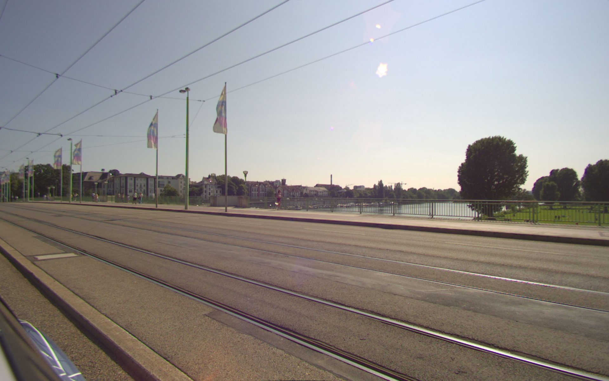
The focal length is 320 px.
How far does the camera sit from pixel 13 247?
27.0 ft

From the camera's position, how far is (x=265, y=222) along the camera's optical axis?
17.9 meters

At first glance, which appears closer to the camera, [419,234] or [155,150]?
[419,234]

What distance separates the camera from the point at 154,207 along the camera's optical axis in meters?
35.7

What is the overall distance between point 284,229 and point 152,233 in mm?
5274

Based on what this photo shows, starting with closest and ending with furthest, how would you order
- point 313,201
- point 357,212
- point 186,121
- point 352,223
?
point 352,223, point 357,212, point 313,201, point 186,121

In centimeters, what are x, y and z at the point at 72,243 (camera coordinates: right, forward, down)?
(-649, 902, 149)

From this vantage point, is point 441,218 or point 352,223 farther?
point 441,218

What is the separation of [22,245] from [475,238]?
559 inches

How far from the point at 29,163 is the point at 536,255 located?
339ft

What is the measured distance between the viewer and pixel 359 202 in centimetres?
2213

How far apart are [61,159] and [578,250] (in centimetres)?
7161

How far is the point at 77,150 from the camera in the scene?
49.9 metres

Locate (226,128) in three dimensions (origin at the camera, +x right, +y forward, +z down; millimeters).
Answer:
(-5701, 24605, -4609)

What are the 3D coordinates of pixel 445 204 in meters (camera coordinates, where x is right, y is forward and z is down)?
(8.48, 18.40, 0.85)

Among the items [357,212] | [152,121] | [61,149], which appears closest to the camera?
[357,212]

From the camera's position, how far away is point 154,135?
3242 centimetres

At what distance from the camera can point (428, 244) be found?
9.78 metres

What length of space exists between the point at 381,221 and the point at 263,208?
14413 millimetres

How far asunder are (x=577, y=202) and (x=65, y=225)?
76.4 ft

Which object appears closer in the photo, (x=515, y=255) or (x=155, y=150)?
(x=515, y=255)

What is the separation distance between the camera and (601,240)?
10208mm

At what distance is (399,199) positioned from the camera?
794 inches
